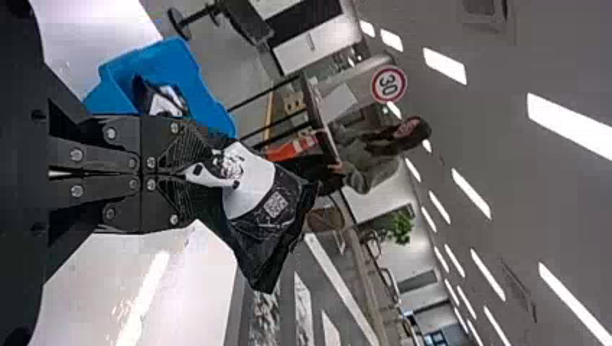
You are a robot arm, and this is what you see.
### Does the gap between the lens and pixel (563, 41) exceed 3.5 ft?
yep

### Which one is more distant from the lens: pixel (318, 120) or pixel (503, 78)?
pixel (503, 78)

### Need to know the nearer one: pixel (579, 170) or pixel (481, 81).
pixel (579, 170)

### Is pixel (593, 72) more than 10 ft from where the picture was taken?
nope

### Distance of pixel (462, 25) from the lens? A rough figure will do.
11 ft

